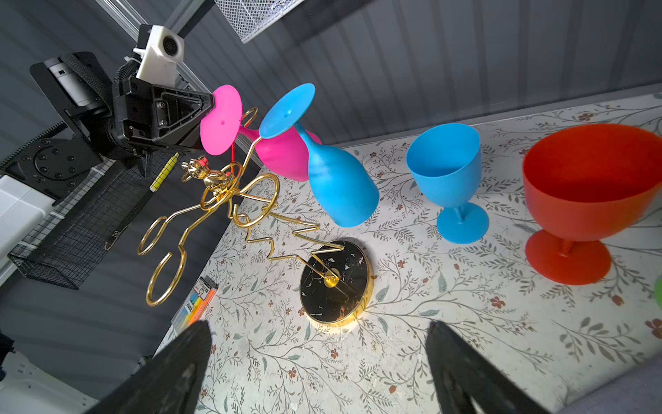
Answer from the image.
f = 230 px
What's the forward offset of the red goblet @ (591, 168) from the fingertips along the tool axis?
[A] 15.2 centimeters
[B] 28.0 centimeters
A
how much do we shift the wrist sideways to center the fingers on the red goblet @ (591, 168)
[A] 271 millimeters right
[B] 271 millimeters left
A
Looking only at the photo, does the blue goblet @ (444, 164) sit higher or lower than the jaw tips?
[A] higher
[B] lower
A
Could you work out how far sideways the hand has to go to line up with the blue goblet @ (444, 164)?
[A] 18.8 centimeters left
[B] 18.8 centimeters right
B
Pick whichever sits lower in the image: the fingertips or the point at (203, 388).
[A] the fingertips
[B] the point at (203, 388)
B
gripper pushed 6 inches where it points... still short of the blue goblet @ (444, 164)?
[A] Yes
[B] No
A
